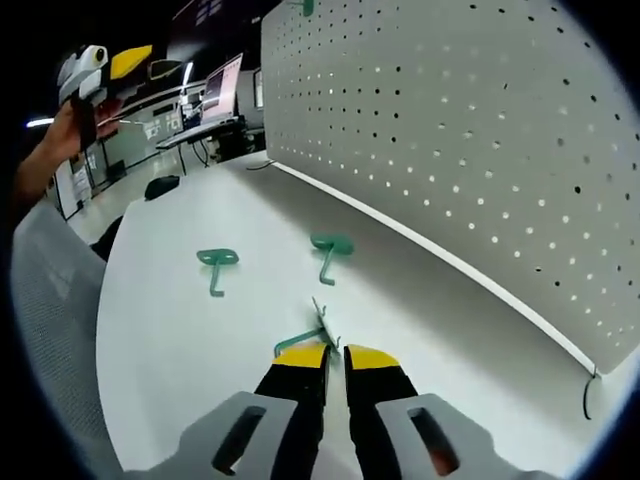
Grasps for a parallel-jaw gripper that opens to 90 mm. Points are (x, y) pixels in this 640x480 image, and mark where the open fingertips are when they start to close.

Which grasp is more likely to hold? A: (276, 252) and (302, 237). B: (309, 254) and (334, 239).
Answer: B

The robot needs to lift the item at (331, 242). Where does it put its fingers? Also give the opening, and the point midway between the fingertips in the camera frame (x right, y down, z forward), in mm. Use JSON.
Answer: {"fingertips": [[296, 271], [353, 236]], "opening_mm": 75, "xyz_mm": [-5, 6, 203]}

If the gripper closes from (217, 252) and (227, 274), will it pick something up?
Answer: Yes

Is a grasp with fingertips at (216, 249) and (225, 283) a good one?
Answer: Yes

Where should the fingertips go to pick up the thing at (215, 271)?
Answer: [[217, 247], [243, 276]]

